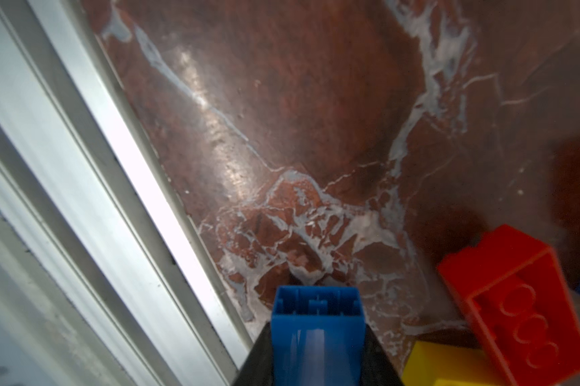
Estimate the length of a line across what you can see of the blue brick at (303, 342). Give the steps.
Physical span ≈ 3.1 cm
Endpoints: (272, 342), (363, 344)
Apparent span = √((363 − 272)² + (344 − 342)²) = 91 px
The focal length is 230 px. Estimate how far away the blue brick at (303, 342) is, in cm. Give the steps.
Distance = focal length × physical span / apparent span = 230 × 3.1 / 91 = 7.8 cm
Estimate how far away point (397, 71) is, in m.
0.079
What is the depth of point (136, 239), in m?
0.091
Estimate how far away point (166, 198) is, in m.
0.086
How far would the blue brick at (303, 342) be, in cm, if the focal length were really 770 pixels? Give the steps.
Distance = focal length × physical span / apparent span = 770 × 3.1 / 91 = 26.2 cm
